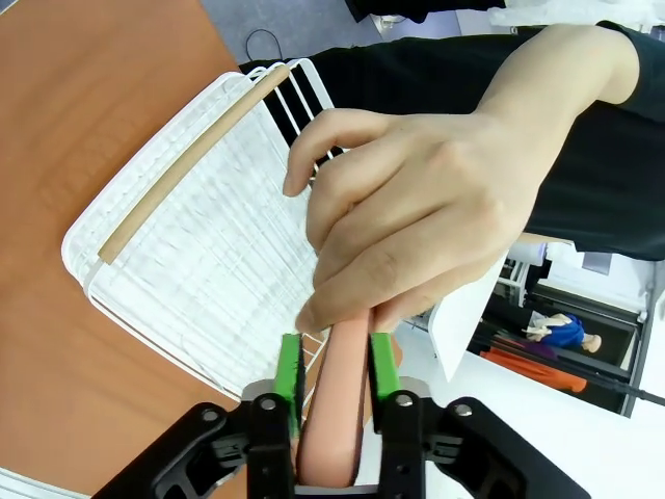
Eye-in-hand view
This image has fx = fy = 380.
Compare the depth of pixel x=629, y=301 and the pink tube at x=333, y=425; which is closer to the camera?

pink tube at x=333, y=425

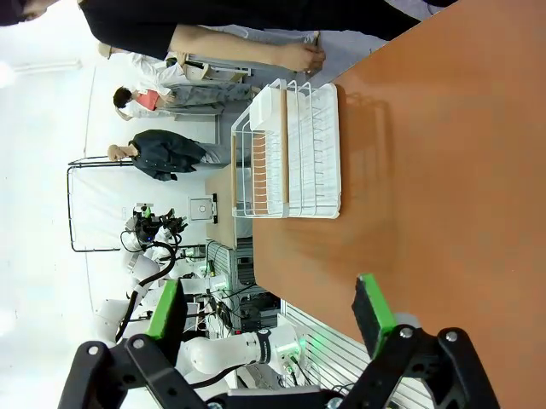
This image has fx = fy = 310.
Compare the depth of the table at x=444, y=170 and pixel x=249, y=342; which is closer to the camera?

table at x=444, y=170

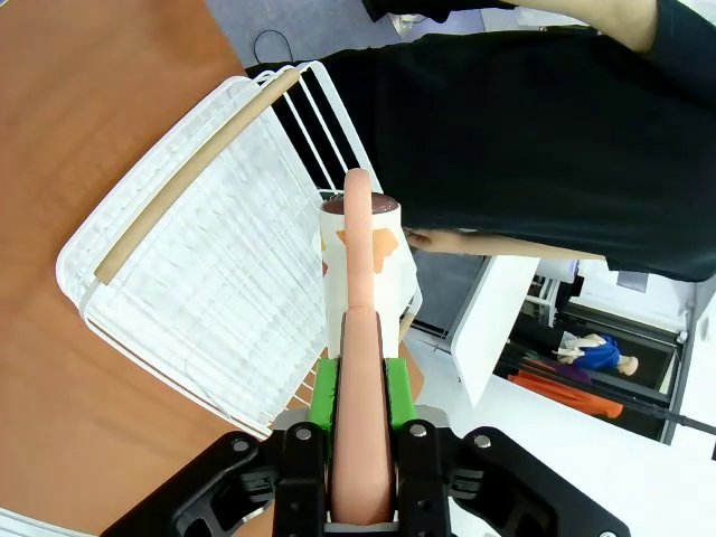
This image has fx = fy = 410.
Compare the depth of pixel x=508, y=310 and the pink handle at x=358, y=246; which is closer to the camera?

pink handle at x=358, y=246

